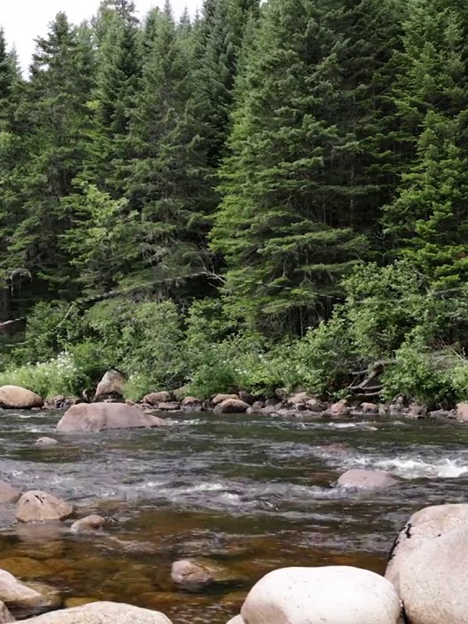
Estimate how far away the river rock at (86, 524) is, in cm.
647.3
